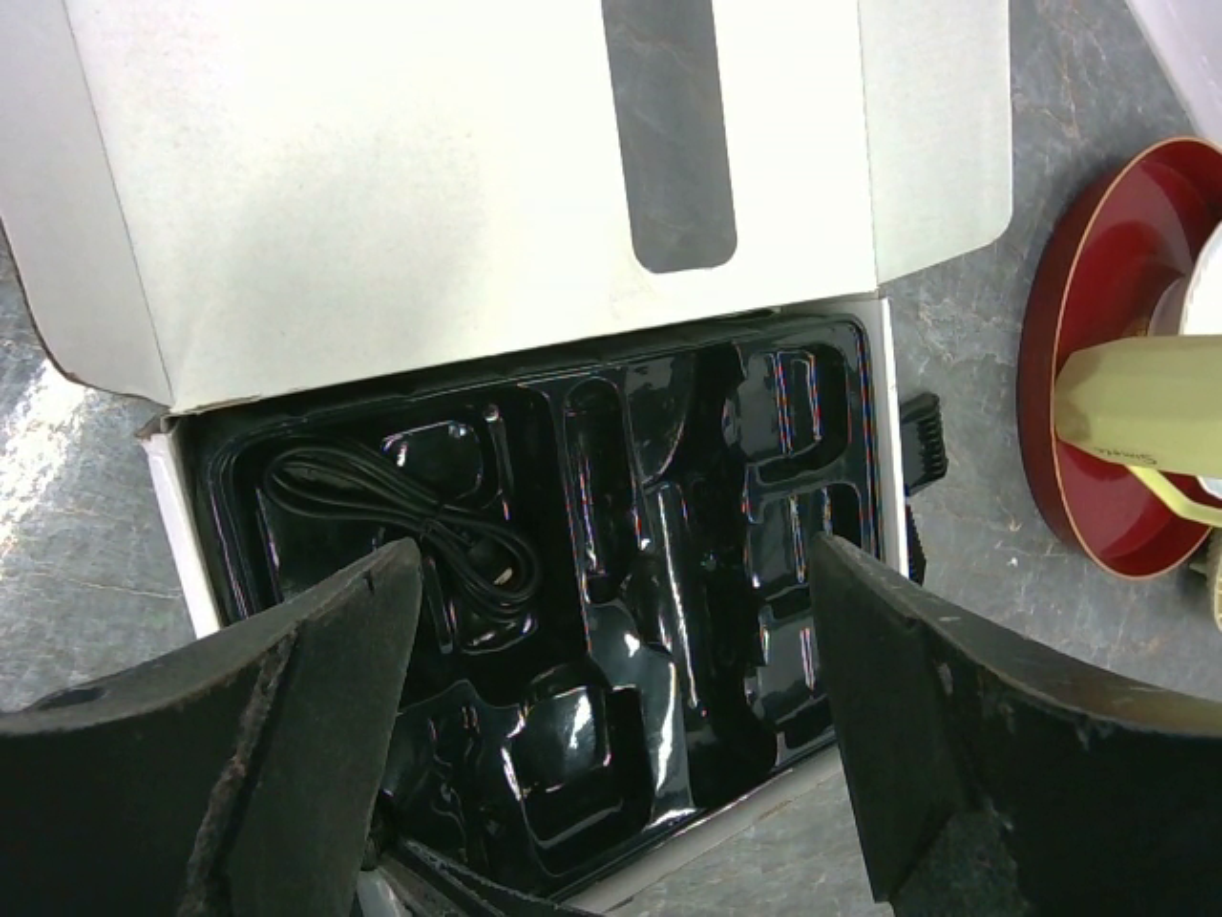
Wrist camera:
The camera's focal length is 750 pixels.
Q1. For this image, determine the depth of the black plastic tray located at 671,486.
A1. 0.294 m.

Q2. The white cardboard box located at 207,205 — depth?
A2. 0.185 m.

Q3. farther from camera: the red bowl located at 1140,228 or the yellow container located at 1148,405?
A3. The red bowl.

